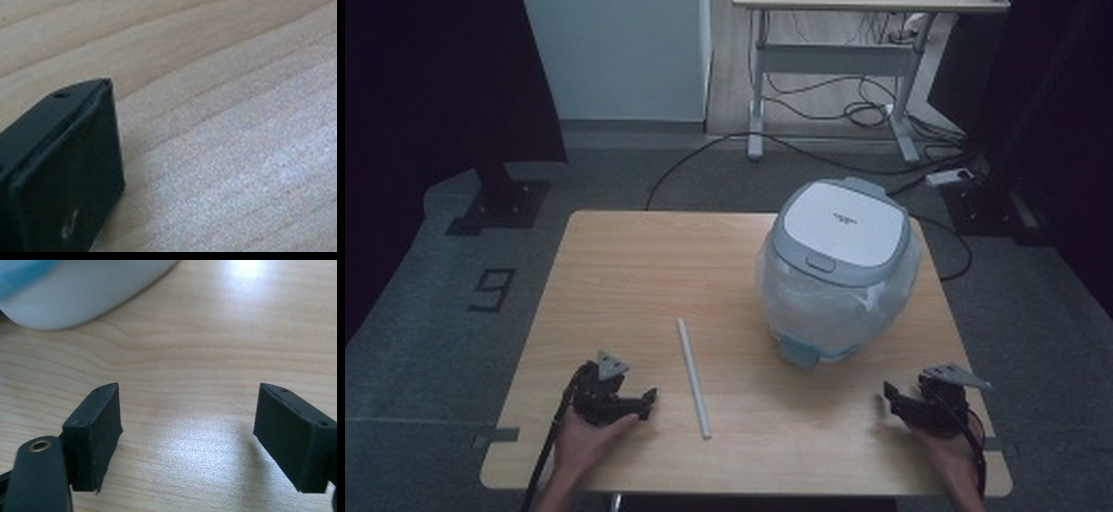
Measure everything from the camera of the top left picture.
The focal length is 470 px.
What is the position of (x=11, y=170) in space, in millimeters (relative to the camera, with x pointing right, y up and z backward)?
(-21, -6, -71)

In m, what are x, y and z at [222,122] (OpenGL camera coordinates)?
(0.013, 0.001, -0.109)

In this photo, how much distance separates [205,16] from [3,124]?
0.178 feet

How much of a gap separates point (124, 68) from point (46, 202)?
0.170 feet

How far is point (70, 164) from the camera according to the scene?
0.081 metres

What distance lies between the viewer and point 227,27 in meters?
0.119

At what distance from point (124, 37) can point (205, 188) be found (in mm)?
45

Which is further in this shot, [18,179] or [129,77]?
[129,77]

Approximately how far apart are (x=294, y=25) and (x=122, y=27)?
44mm

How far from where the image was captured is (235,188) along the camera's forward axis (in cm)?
10.3

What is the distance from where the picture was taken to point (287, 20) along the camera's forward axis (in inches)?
4.60

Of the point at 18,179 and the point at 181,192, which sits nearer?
the point at 18,179

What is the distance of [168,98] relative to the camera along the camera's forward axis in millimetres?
115

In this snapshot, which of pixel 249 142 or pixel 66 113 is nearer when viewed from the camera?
pixel 66 113

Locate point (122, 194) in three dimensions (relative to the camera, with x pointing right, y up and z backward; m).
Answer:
(-0.009, -0.015, -0.107)

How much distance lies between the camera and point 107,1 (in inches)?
5.08

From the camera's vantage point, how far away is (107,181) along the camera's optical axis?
9.4 cm

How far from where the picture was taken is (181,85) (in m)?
0.115

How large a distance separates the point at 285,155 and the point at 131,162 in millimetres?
34

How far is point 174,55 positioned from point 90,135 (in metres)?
0.040

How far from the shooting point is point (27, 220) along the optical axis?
71 millimetres
